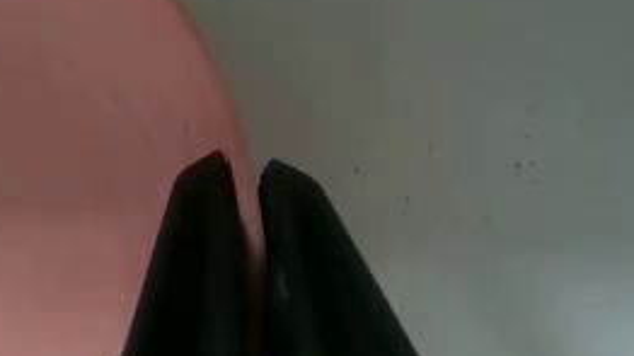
Q1. Tell me whether the spot at x=540, y=221 is closer to the camera than the spot at x=405, y=64.
A1. yep

Q2. Guess how far the spot at x=8, y=61 is from the lens. In millimeters, please. Leave out the unit.
A2. 149

Q3. What's the distance from my viewpoint to the spot at x=540, y=207 in millimeters? Leave out the unit.
A3. 152

